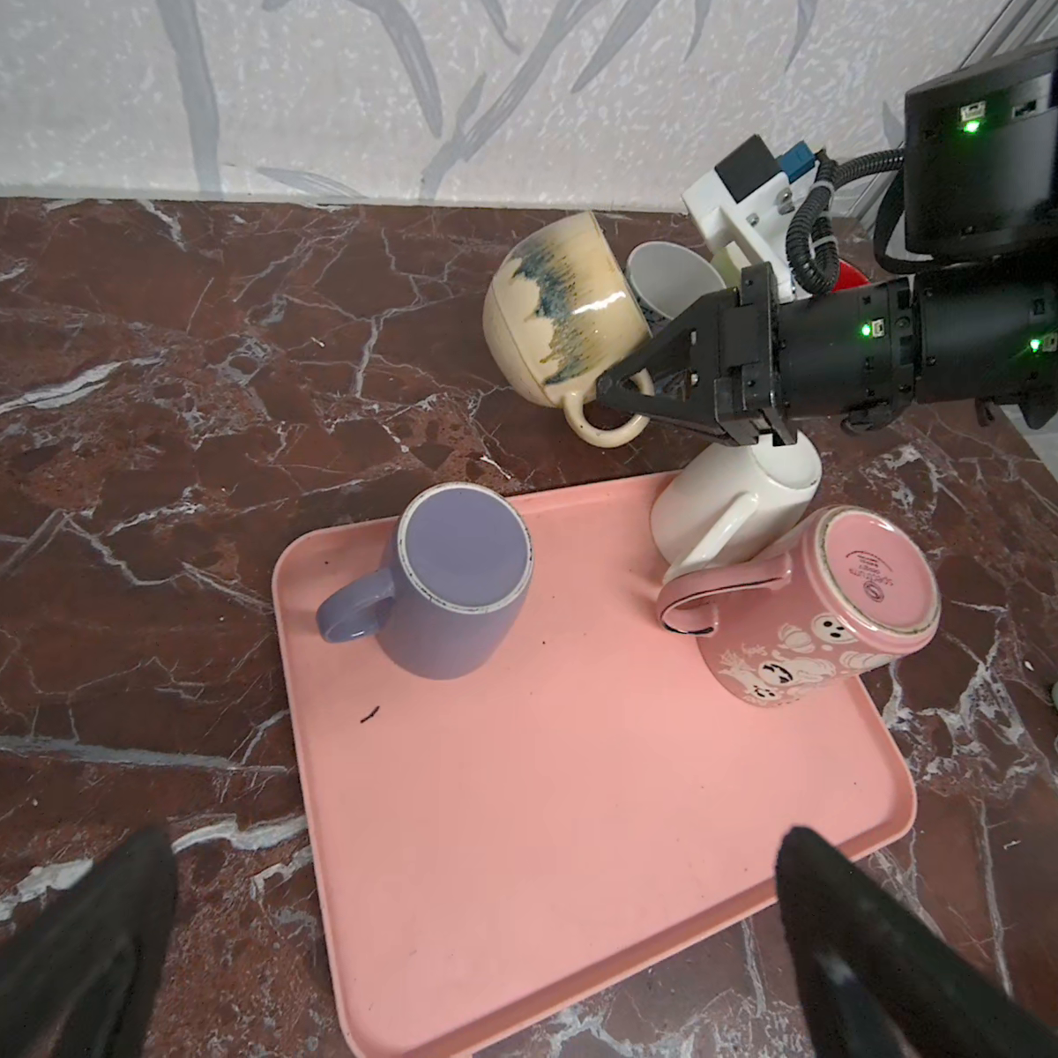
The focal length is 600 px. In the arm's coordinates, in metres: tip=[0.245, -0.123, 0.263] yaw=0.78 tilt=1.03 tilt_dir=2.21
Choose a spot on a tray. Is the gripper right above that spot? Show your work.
Tray: pixel (554, 809)
Where the gripper would land: (365, 906)
Error right in the image ≈ 0.104 m
Error up in the image ≈ 0.045 m
Image right, in the arm's axes = (cos(yaw), sin(yaw)) = (cos(0.78), sin(0.78)) = (0.711, 0.703)
Image up, in the arm's axes = (-sin(yaw), cos(yaw)) = (-0.703, 0.711)
Move = error right * image right + error up * image up = 0.104 * (0.711, 0.703) + 0.045 * (-0.703, 0.711) = (0.042, 0.105) m
Goal = tip + move = (0.245, -0.123) + (0.042, 0.105) = (0.287, -0.018) m
Length of the move = sqrt(0.042^2 + 0.105^2) = 0.113 m
Lined up (within 0.02 m)? 0.113 >= 0.02, so no
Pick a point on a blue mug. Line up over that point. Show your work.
Blue mug: pixel (443, 597)
Where the gripper would land: (365, 906)
Error right in the image ≈ 0.021 m
Error up in the image ≈ 0.122 m
Image right, in the arm's axes = (cos(yaw), sin(yaw)) = (cos(0.78), sin(0.78)) = (0.711, 0.703)
Image up, in the arm's axes = (-sin(yaw), cos(yaw)) = (-0.703, 0.711)
Move = error right * image right + error up * image up = 0.021 * (0.711, 0.703) + 0.122 * (-0.703, 0.711) = (-0.071, 0.102) m
Goal = tip + move = (0.245, -0.123) + (-0.071, 0.102) = (0.174, -0.021) m
Length of the move = sqrt((-0.071)^2 + 0.102^2) = 0.124 m
Lined up already (within 0.02 m)? 0.124 >= 0.02, so no
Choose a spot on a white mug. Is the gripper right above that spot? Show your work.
White mug: pixel (730, 504)
Where the gripper would land: (365, 906)
Error right in the image ≈ 0.205 m
Error up in the image ≈ 0.204 m
Image right, in the arm's axes = (cos(yaw), sin(yaw)) = (cos(0.78), sin(0.78)) = (0.711, 0.703)
Image up, in the arm's axes = (-sin(yaw), cos(yaw)) = (-0.703, 0.711)
Move = error right * image right + error up * image up = 0.205 * (0.711, 0.703) + 0.204 * (-0.703, 0.711) = (0.002, 0.289) m
Goal = tip + move = (0.245, -0.123) + (0.002, 0.289) = (0.247, 0.166) m
Length of the move = sqrt(0.002^2 + 0.289^2) = 0.289 m
Lined up (within 0.02 m)? 0.289 >= 0.02, so no
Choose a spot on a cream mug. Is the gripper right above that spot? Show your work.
Cream mug: pixel (560, 317)
Where the gripper would land: (365, 906)
Error right in the image ≈ 0.076 m
Error up in the image ≈ 0.270 m
Image right, in the arm's axes = (cos(yaw), sin(yaw)) = (cos(0.78), sin(0.78)) = (0.711, 0.703)
Image up, in the arm's axes = (-sin(yaw), cos(yaw)) = (-0.703, 0.711)
Move = error right * image right + error up * image up = 0.076 * (0.711, 0.703) + 0.270 * (-0.703, 0.711) = (-0.136, 0.245) m
Goal = tip + move = (0.245, -0.123) + (-0.136, 0.245) = (0.109, 0.122) m
Length of the move = sqrt((-0.136)^2 + 0.245^2) = 0.280 m
Lined up (within 0.02 m)? 0.280 >= 0.02, so no
